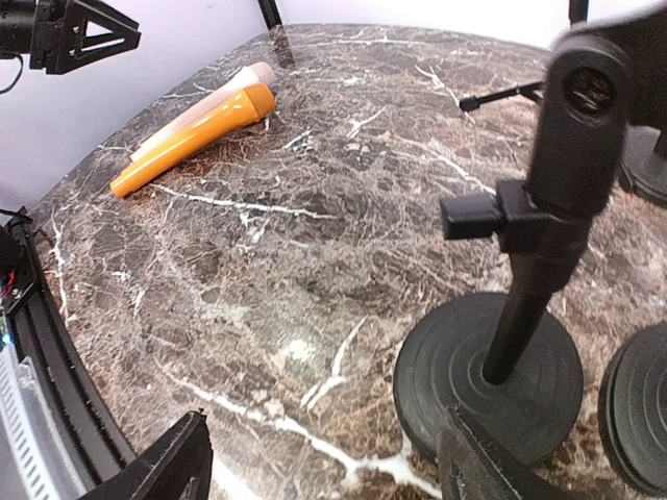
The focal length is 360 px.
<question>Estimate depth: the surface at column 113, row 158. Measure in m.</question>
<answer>0.501 m</answer>
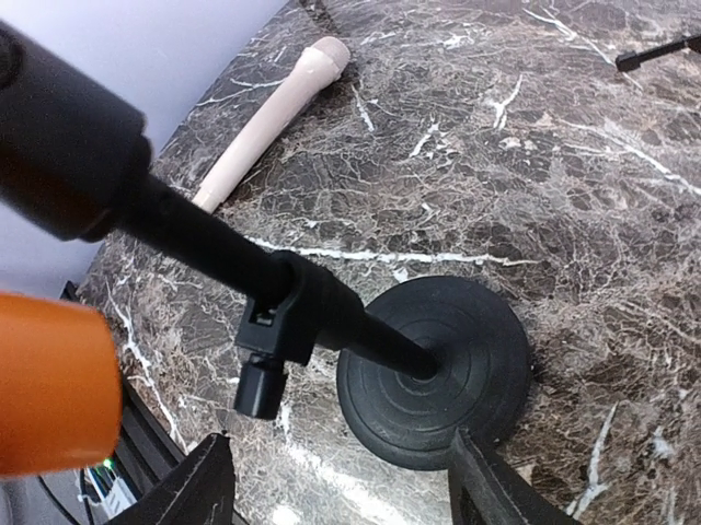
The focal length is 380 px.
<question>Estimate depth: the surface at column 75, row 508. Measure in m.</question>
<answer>0.289 m</answer>
